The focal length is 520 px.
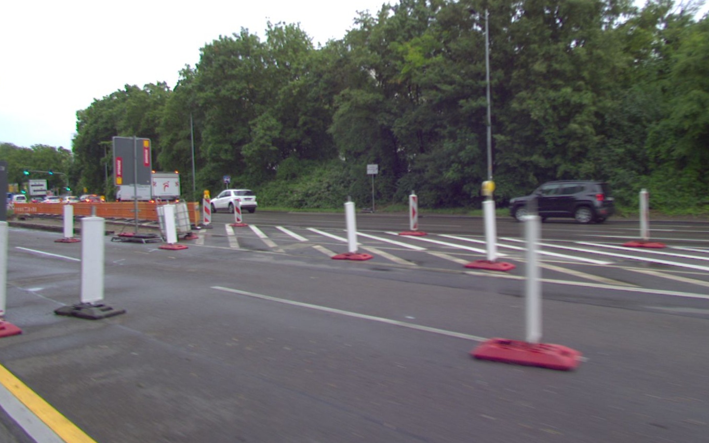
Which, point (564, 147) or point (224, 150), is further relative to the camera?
point (224, 150)

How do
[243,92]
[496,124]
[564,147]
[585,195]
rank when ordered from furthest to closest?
[243,92] → [496,124] → [564,147] → [585,195]

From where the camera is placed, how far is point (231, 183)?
47.7 metres

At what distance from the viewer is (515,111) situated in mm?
24627

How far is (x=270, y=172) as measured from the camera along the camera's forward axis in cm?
4894

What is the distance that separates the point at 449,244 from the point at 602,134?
1614 cm

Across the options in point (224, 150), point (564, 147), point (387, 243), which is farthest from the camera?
point (224, 150)

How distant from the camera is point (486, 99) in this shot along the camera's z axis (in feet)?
83.7

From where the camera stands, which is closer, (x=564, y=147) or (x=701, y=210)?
(x=701, y=210)

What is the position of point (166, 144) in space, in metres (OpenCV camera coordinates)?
(-21.56, -8.66, 60.84)

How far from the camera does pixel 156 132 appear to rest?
6335cm

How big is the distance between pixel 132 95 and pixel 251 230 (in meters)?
63.6

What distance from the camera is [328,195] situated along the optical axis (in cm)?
3729

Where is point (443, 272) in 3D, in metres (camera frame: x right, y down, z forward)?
(1.65, 0.92, 9.56)

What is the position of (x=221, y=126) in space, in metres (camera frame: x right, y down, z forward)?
(-12.33, -8.53, 48.57)

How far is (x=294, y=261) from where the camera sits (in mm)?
12153

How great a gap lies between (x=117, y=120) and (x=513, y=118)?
6518 cm

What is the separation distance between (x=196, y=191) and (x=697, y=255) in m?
54.6

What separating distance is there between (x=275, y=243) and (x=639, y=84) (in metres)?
21.9

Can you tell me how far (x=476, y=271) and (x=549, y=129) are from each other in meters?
16.8

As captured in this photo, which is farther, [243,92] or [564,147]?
[243,92]

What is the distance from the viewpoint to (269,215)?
133 feet

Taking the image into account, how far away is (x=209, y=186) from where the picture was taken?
191 ft
